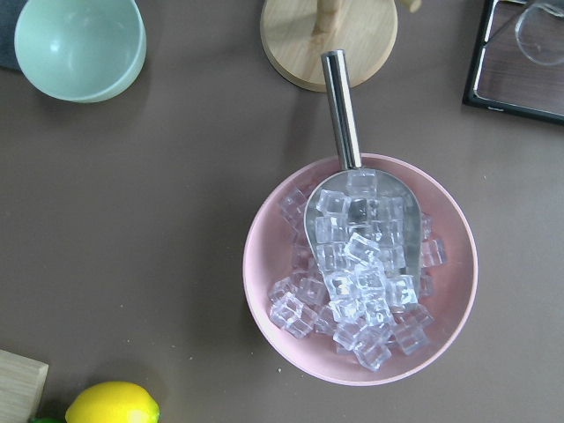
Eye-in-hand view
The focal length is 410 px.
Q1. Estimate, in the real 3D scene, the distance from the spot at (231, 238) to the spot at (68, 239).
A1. 18.9 cm

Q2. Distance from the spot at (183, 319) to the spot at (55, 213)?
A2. 19.3 cm

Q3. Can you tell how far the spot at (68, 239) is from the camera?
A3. 46.8 cm

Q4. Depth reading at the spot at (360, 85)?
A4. 45.6 cm

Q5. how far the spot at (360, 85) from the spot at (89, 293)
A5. 38.8 cm

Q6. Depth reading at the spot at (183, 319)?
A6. 45.8 cm

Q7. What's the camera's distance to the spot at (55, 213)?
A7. 47.0 cm

